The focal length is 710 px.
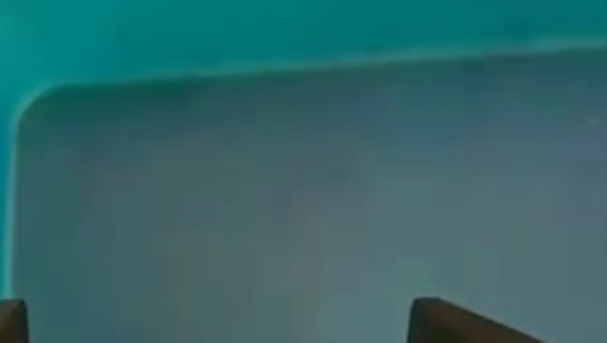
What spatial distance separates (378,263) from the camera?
0.674 feet

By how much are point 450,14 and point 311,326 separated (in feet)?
0.33

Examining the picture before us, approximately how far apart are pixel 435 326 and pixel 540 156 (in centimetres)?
12.9

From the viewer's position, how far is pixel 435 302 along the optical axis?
0.11m

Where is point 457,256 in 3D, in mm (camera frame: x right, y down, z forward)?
(41, 24, 207)

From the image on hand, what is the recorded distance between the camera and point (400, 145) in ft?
0.71

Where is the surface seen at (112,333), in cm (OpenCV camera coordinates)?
(-5.4, 4.6, 19.3)

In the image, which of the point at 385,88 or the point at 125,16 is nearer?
the point at 125,16

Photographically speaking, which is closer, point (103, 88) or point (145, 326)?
point (145, 326)

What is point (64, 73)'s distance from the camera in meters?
0.21

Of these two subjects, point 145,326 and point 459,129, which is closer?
point 145,326

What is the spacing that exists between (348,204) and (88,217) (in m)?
0.08

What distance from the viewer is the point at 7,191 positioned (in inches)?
7.93

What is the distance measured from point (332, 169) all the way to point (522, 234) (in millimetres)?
55

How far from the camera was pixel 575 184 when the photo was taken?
217 millimetres

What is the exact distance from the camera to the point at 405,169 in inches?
8.46

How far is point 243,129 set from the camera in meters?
0.22

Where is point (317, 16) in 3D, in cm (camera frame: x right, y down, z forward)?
(0.3, -4.5, 21.3)

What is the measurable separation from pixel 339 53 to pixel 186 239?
73mm

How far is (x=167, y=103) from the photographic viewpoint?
0.712ft

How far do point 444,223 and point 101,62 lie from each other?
11.2 centimetres
